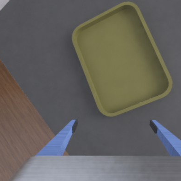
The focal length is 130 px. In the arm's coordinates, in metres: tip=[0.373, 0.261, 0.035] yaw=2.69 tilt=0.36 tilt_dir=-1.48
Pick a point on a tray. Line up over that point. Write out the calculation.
Tray: at (121, 60)
Where the gripper would land: (119, 114)
Error right in the image ≈ 0.002 m
Error up in the image ≈ 0.112 m
Image right, in the arm's axes = (cos(yaw), sin(yaw)) = (cos(2.69), sin(2.69)) = (-0.900, 0.436)
Image up, in the arm's axes = (-sin(yaw), cos(yaw)) = (-0.436, -0.900)
Move = error right × image right + error up × image up = 0.002 × (-0.900, 0.436) + 0.112 × (-0.436, -0.900) = (-0.051, -0.100) m
Goal = tip + move = (0.373, 0.261) + (-0.051, -0.100) = (0.322, 0.161) m
Length of the move = √((-0.051)² + (-0.100)²) = 0.112 m
Lined up before moving (within 0.02 m)? 0.112 ≥ 0.02, so no
